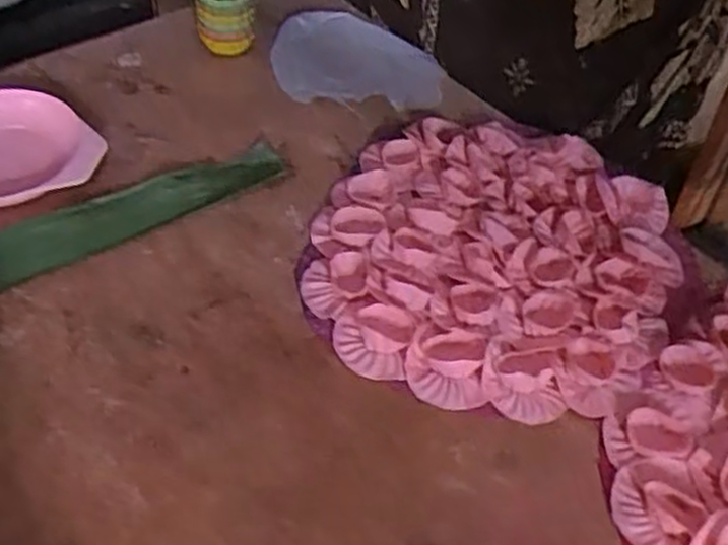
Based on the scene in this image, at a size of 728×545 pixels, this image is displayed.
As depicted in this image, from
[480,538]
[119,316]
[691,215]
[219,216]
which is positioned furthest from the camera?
[691,215]

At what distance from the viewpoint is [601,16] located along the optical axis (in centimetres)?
76.8

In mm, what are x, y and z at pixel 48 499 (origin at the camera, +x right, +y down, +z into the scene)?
(-217, 156, 559)

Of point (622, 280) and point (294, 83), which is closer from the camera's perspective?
point (622, 280)

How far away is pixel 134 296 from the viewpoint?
0.665 metres

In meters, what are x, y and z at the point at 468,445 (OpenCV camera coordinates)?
(0.076, 0.126, 0.601)

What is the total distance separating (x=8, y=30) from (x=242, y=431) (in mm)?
660

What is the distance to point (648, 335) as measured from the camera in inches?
26.12

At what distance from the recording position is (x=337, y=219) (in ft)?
2.382

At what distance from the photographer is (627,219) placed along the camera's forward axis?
29.38 inches

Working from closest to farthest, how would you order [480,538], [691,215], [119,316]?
[480,538], [119,316], [691,215]

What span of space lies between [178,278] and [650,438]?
1.279 feet

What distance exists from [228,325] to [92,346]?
10.7cm

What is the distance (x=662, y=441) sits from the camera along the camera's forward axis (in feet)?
1.974

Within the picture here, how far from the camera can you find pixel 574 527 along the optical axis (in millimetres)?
561

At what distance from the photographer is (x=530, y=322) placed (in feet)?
2.178

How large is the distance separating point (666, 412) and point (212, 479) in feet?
1.107

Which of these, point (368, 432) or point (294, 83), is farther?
point (294, 83)

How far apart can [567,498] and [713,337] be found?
19.7 cm

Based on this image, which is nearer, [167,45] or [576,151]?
[576,151]

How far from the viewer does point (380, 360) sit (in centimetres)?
64.4

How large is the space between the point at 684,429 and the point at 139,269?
1.464ft

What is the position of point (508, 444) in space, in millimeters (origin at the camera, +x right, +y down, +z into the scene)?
(105, 125, 604)
